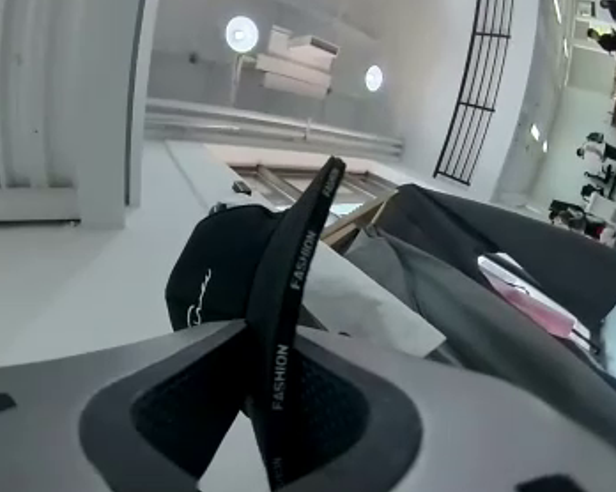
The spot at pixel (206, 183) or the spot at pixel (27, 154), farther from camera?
The spot at pixel (206, 183)

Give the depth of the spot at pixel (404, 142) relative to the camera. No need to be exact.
About 5.9 meters

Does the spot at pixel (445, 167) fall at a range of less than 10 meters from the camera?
Yes

